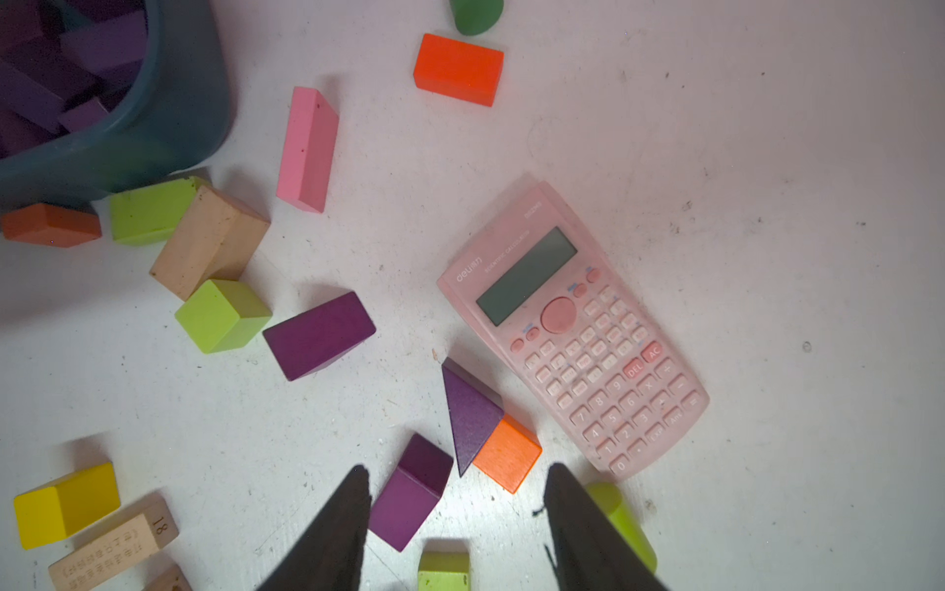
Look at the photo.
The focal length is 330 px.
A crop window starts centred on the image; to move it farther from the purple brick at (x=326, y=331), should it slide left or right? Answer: right
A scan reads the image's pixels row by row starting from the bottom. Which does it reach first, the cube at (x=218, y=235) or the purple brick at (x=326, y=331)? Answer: the purple brick
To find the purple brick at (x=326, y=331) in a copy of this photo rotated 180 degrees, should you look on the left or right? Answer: right
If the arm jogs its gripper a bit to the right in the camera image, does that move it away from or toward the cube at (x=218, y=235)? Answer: away from
